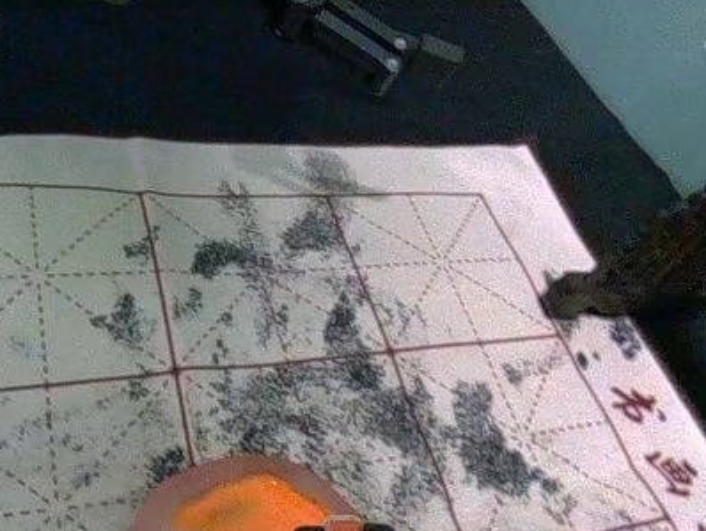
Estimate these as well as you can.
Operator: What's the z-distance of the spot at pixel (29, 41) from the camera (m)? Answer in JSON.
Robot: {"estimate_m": 0.377}
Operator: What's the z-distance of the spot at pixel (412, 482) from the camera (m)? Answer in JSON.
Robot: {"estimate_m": 0.277}
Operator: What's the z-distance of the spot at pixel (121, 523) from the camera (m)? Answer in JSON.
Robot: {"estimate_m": 0.231}
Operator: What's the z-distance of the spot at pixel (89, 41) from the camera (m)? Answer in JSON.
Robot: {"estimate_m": 0.392}
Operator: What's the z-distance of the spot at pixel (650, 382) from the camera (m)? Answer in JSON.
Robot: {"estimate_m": 0.356}
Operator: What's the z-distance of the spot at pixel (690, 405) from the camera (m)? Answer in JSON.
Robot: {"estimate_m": 0.354}
